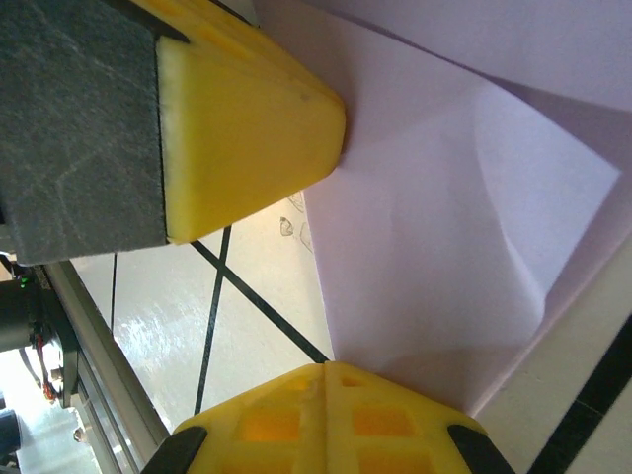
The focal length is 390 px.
Comparing how far the point at 204,308 and the point at 130,217 are from the camera, the farther is the point at 204,308.
By my estimate, the point at 359,28 is 80 mm from the camera.
The point at 130,217 and the point at 227,362 are 80 mm apart.
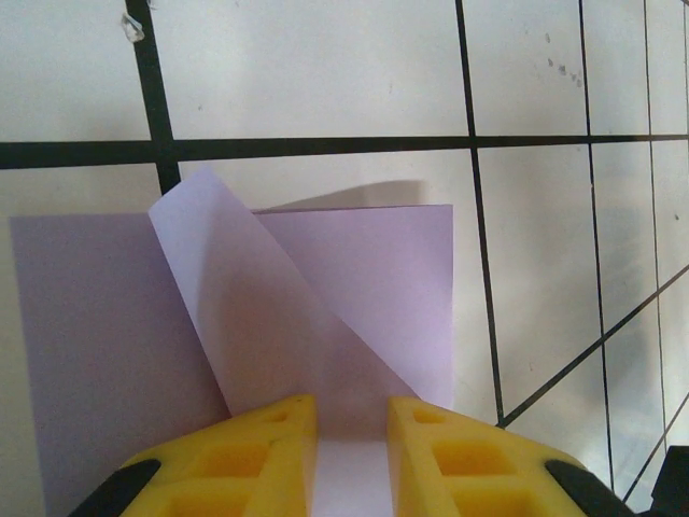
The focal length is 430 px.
Comparing how far the point at 473,208 and the point at 353,443 are from the camera, the farther is the point at 473,208.
By my estimate, the point at 601,313 is 214 mm from the camera.
The point at 473,208 and the point at 207,343 are 97 mm apart.
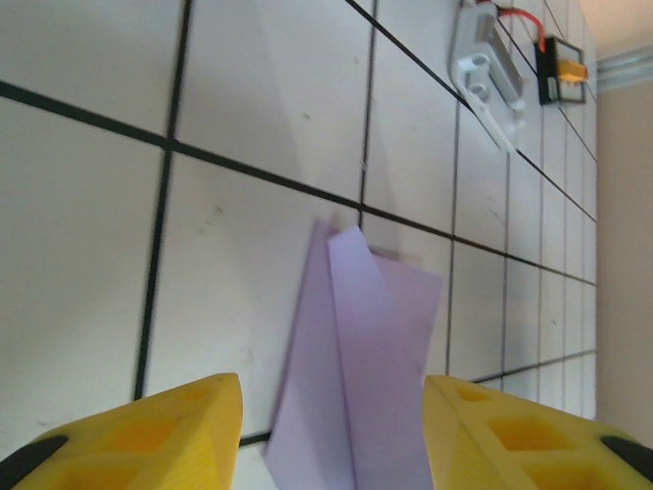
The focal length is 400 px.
Comparing how far the point at 613,439 and the point at 248,36 are from the camera, the farther is the point at 248,36.
By my estimate, the point at 29,397 is 101 mm from the camera.
The point at 248,36 and the point at 76,231 are 96 mm apart.
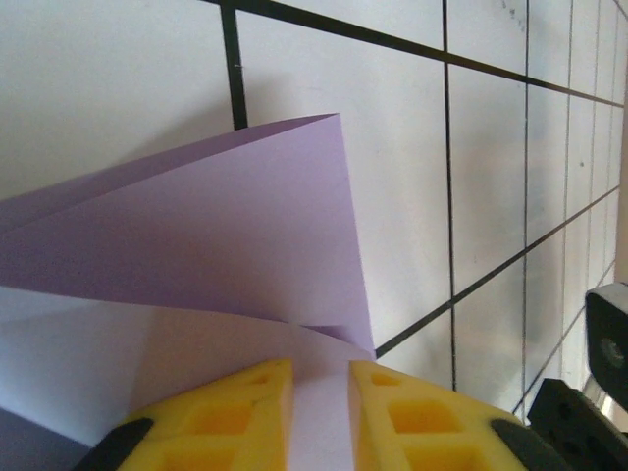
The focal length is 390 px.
Comparing how far the point at 440,430 and the point at 427,287 are from the camera, the farther is the point at 427,287.
By my estimate, the point at 310,361 is 98 mm from the camera.
The point at 297,438 and the point at 427,287 are 80 mm apart.
